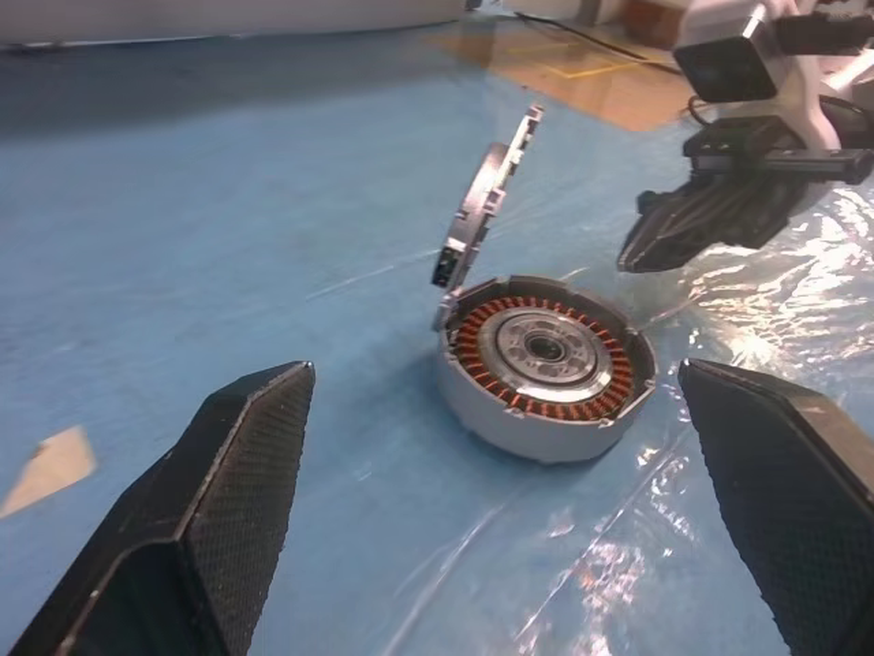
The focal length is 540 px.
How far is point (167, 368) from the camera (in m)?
0.231
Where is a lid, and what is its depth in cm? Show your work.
Position in the image: (481, 205)
Opposite edges: (461, 200), (493, 216)
Span in pixels = sqrt((493 - 461)^2 + (216 - 200)^2) = 36 px
Actual span ≈ 1.2 cm
Distance = focal length * actual span / span in pixels = 540 * 1.2 / 36 = 18.0 cm
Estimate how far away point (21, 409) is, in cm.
20.5
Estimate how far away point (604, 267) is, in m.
0.342
